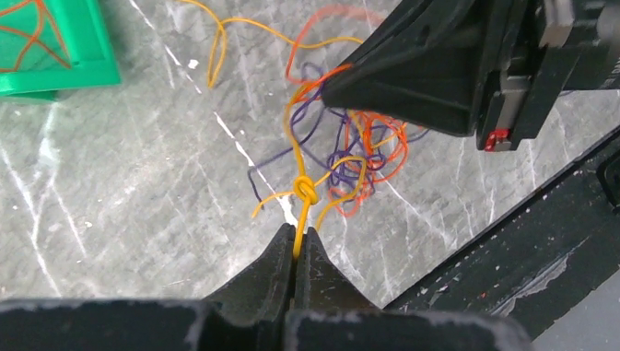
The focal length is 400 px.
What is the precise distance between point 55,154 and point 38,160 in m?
0.013

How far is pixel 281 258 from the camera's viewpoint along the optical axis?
0.349ft

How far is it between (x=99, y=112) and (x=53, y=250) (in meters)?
0.108

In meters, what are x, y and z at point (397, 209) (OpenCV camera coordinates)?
(0.075, 0.029, 0.338)

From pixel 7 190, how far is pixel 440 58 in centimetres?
30.1

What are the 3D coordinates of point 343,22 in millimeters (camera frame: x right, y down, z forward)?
(26, -119, 312)

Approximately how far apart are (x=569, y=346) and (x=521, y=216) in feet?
0.493

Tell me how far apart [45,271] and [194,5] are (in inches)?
8.86

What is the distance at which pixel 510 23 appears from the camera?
0.133 metres

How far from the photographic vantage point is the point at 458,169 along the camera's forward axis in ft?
1.126

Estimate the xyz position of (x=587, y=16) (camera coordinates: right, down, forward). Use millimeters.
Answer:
(77, -44, 109)

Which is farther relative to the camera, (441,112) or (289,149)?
(289,149)

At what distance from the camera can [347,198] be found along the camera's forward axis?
1.077ft

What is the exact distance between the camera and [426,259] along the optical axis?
34.8cm

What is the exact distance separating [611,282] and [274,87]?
37.5 cm

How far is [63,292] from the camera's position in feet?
0.982

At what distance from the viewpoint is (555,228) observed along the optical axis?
14.38 inches

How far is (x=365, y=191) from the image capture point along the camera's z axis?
0.331m

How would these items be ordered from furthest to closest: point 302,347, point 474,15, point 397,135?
point 397,135 → point 474,15 → point 302,347

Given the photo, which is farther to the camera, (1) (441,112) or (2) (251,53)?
(2) (251,53)

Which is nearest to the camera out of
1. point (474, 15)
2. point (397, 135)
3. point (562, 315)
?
point (474, 15)

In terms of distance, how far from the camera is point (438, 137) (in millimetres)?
337

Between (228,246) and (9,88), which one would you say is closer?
(9,88)
